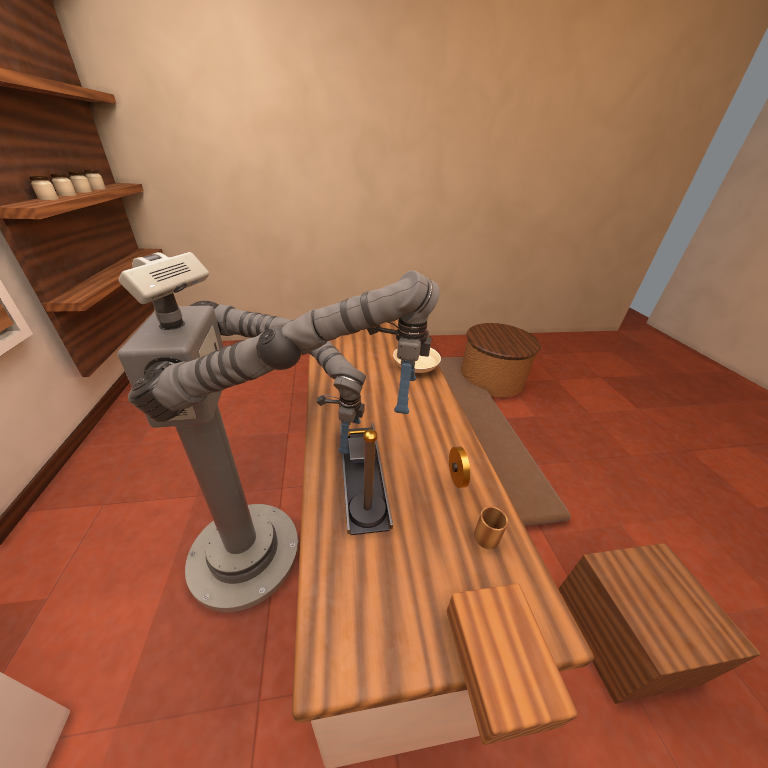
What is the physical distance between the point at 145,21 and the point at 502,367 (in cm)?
346.9

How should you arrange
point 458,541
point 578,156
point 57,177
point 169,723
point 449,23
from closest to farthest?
point 458,541, point 169,723, point 57,177, point 449,23, point 578,156

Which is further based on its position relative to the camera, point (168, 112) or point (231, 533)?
point (168, 112)

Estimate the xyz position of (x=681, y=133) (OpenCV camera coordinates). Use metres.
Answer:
(2.752, -2.317, 3.120)

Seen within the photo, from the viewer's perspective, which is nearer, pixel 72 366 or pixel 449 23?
pixel 72 366

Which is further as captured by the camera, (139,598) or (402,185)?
(402,185)

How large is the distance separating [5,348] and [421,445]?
220.9cm

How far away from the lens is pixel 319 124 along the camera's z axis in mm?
2679

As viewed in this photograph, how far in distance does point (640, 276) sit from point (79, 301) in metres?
5.22

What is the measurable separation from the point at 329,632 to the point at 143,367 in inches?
31.92

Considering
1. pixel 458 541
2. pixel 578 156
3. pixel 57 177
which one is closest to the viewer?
pixel 458 541

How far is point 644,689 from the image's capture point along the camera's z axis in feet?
4.11

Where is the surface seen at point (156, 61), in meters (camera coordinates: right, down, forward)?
(-1.582, -2.242, 2.345)

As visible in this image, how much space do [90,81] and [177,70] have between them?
23.49 inches

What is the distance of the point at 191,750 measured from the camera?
1.19 m

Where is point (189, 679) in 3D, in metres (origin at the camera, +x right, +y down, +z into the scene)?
(-0.775, 1.177, 1.344)

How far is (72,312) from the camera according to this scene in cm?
216.0

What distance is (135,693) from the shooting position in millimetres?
1302

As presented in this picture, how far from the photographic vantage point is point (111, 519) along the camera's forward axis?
1.88 meters

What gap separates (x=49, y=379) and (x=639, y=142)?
5.06 meters

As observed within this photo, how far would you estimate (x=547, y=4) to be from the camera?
248.3 cm

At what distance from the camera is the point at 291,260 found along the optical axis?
3.23 meters

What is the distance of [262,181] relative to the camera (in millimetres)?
2837
